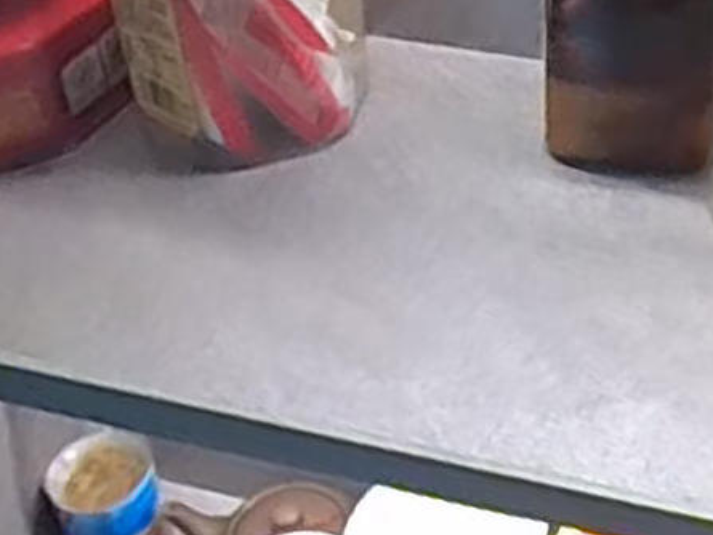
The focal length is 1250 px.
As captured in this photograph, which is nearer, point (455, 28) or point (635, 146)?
point (635, 146)

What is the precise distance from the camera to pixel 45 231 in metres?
0.479

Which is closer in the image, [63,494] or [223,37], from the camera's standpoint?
[223,37]

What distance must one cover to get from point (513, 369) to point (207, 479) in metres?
0.461

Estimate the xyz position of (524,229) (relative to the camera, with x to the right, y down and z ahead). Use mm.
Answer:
(61, -14, 450)

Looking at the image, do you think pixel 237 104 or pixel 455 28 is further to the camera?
pixel 455 28

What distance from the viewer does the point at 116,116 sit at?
52.4 cm

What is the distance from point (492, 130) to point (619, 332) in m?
0.125

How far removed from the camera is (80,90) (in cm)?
50.5

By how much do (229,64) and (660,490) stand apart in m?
0.224

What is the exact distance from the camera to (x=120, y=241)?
46.6 cm

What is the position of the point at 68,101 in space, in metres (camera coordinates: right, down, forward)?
(-0.111, -0.065, 0.504)

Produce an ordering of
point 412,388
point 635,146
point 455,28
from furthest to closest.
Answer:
point 455,28 → point 635,146 → point 412,388

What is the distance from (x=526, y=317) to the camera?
0.416 m

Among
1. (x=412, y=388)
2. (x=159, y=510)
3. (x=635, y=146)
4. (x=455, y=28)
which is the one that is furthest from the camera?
(x=159, y=510)

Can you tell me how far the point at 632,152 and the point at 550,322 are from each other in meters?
0.086

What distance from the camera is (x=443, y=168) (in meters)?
0.483

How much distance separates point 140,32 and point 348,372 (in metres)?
0.160

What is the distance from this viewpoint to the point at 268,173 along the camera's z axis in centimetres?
49.2

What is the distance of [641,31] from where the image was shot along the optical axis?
1.427 feet

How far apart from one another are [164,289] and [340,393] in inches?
3.21

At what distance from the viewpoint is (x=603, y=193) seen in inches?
18.21

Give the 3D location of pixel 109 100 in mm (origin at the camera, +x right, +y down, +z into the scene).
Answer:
(-99, -68, 520)
